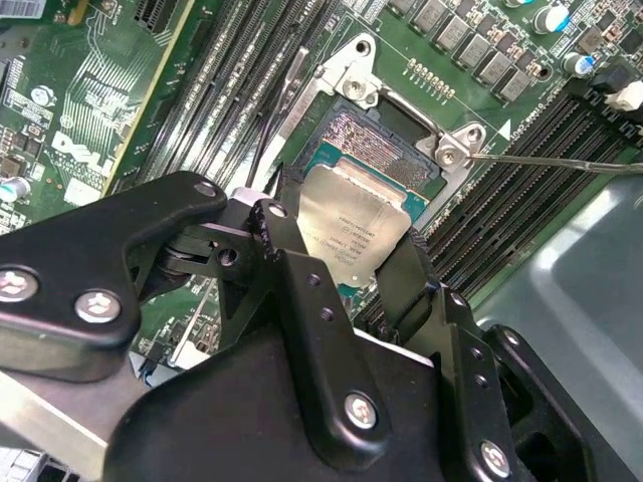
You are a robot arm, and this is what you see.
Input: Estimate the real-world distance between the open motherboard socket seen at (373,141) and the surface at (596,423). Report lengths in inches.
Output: 4.9
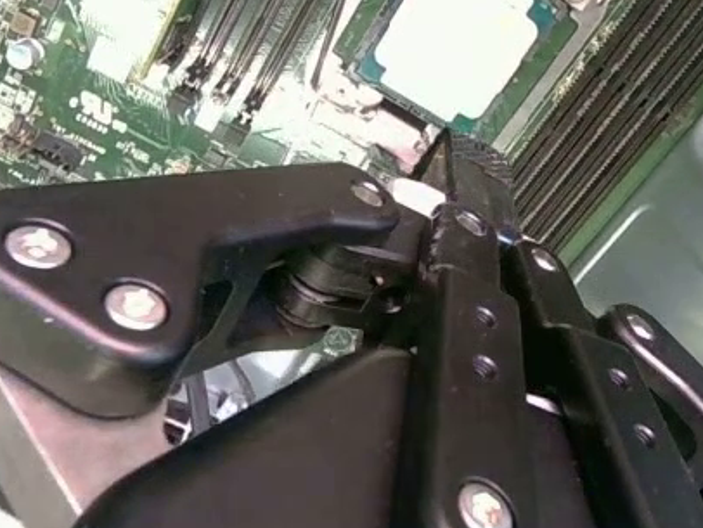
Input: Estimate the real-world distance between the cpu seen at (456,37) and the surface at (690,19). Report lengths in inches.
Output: 3.1
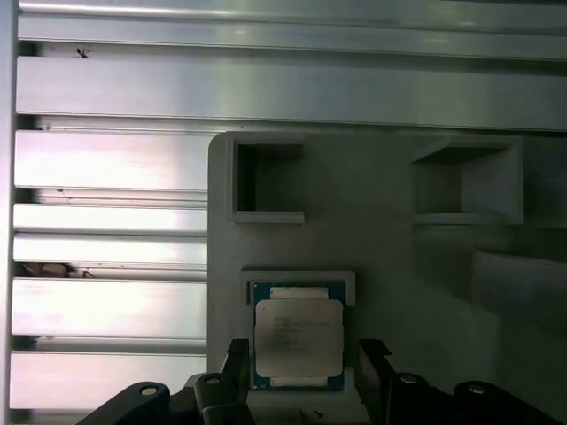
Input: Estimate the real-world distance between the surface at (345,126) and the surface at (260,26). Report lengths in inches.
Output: 2.8
